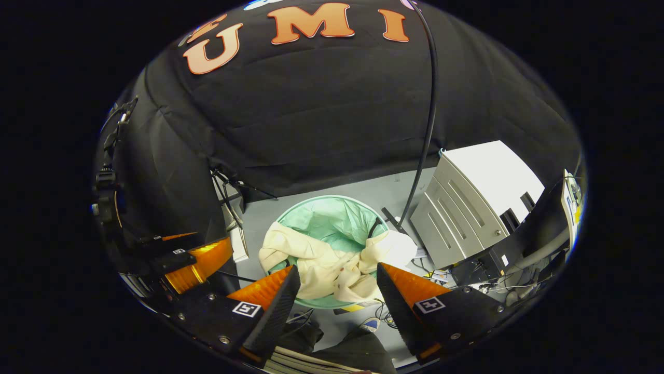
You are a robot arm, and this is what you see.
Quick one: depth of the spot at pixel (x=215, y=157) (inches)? 29.1 in
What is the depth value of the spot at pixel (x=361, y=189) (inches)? 44.4 in
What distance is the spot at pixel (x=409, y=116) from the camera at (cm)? 77.6 cm
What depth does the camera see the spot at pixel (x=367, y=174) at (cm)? 111.8 cm
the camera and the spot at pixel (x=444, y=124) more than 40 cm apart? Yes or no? yes
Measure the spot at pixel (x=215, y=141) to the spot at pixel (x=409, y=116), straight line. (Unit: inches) 42.1 in
